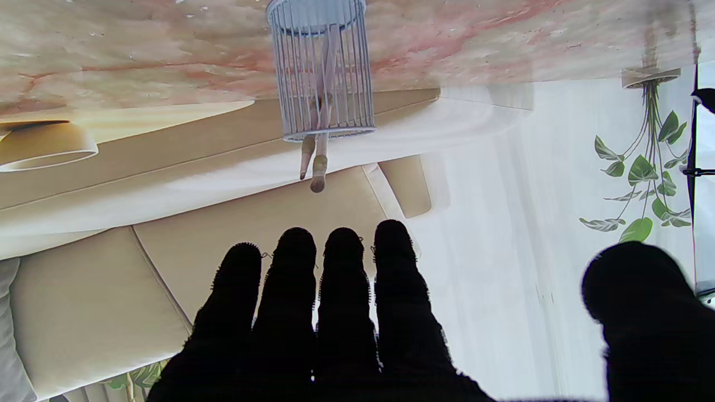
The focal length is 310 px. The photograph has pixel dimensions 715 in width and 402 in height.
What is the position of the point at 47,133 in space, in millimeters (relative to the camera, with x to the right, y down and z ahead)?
(-448, -99, 448)

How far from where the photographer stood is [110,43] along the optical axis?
25.8 cm

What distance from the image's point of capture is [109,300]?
46.7 centimetres

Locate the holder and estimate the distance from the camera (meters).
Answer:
(320,72), 0.250 meters

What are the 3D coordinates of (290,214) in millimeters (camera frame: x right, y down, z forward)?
(-102, 27, 552)

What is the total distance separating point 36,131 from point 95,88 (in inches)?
7.01

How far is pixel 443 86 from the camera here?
623 millimetres

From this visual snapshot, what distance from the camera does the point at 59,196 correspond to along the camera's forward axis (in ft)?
1.444

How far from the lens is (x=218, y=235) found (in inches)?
20.39

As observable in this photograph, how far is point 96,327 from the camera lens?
0.460 m

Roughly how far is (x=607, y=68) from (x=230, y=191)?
2.640 feet

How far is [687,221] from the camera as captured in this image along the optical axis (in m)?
0.906

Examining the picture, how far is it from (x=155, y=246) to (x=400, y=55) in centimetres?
47.0

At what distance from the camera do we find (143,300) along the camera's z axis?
481 millimetres

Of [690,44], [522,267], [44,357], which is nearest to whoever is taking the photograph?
[44,357]

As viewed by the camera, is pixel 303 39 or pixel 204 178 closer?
pixel 303 39

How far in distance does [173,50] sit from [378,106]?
384mm

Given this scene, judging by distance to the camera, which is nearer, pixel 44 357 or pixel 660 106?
pixel 44 357
